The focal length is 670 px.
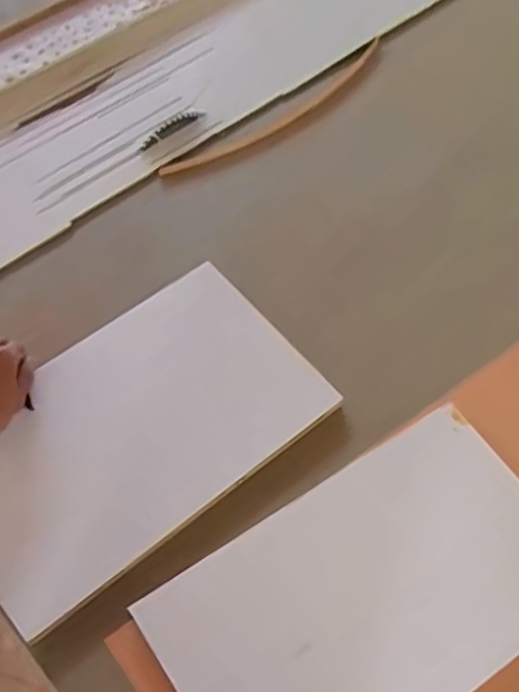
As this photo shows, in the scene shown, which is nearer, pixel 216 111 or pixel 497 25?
pixel 216 111

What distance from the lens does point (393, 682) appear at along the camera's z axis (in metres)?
0.57

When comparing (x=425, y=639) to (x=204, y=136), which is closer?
(x=425, y=639)

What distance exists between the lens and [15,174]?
0.88 metres

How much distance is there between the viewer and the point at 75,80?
3.148 feet

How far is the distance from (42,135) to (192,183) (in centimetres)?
21.1

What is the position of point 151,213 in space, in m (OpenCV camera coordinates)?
(-0.135, -0.159, 0.861)

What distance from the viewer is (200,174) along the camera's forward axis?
906mm

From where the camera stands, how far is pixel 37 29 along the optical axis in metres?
0.96

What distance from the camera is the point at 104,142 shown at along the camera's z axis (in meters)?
0.91

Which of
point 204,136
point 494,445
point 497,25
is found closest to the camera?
point 494,445

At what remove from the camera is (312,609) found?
1.988 ft

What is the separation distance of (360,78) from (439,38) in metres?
0.14

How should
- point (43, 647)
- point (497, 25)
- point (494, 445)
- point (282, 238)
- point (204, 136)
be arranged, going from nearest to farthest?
1. point (43, 647)
2. point (494, 445)
3. point (282, 238)
4. point (204, 136)
5. point (497, 25)

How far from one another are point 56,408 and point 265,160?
438 millimetres

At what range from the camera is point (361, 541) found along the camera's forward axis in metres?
0.64

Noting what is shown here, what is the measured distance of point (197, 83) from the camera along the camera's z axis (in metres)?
0.96

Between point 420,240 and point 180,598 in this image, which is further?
point 420,240

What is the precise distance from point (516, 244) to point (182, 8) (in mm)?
579

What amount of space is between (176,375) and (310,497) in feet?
0.64

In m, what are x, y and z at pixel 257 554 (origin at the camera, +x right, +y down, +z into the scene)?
(-0.002, 0.204, 0.632)

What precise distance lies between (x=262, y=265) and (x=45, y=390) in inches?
11.45

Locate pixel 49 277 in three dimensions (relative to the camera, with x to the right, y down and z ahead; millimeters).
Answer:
(-249, -76, 808)
